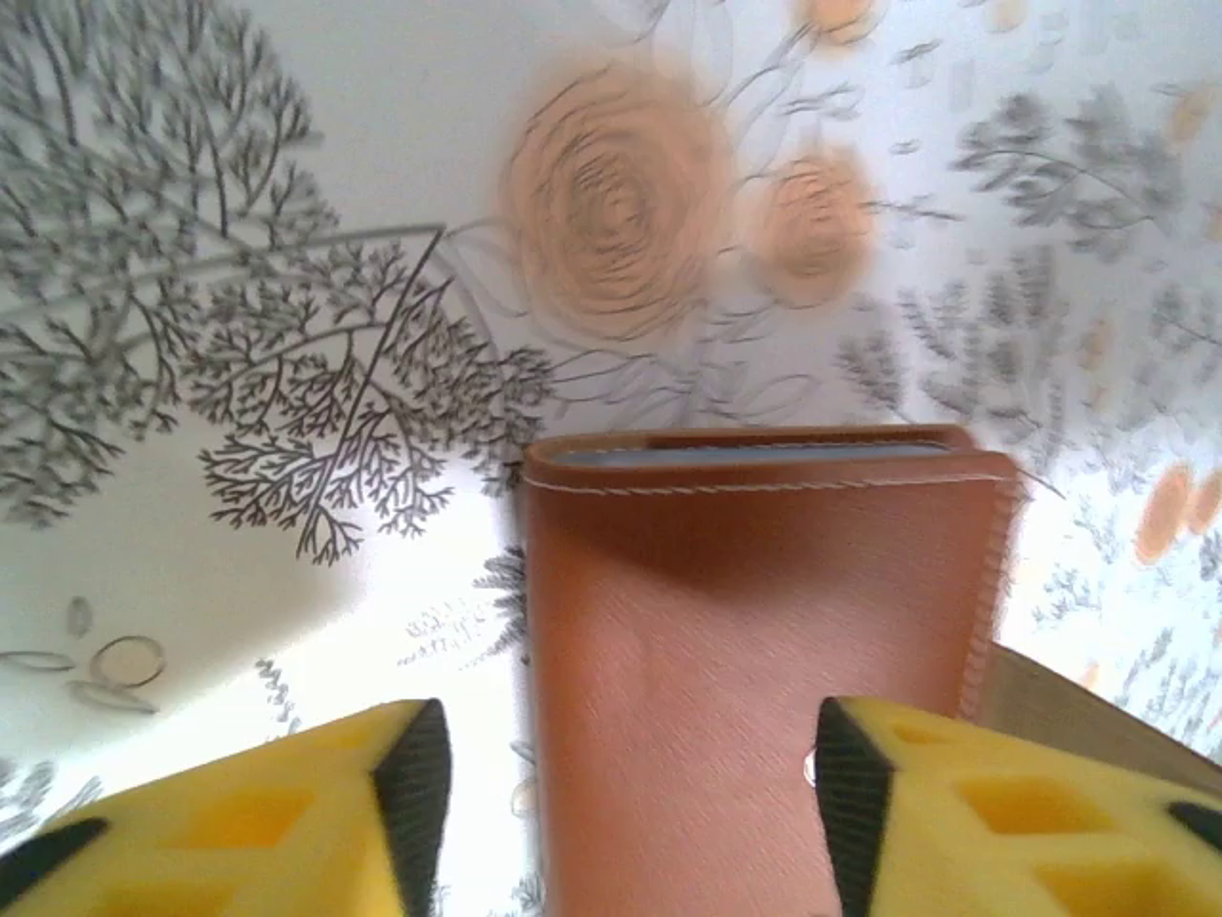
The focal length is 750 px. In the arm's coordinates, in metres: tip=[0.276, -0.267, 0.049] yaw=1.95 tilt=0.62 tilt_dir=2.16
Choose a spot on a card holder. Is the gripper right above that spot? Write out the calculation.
Card holder: at (728, 577)
Spot straight below the gripper: (545, 652)
Error right in the image ≈ 0.023 m
Error up in the image ≈ 0.011 m
Image right, in the arm's axes = (cos(yaw), sin(yaw)) = (cos(1.95), sin(1.95)) = (-0.370, 0.929)
Image up, in the arm's axes = (-sin(yaw), cos(yaw)) = (-0.929, -0.370)
Move = error right × image right + error up × image up = 0.023 × (-0.370, 0.929) + 0.011 × (-0.929, -0.370) = (-0.019, 0.017) m
New position = tip + move = (0.276, -0.267) + (-0.019, 0.017) = (0.257, -0.250) m
Distance to move = √((-0.019)² + 0.017²) = 0.025 m
Lined up (within 0.02 m)? 0.025 ≥ 0.02, so no
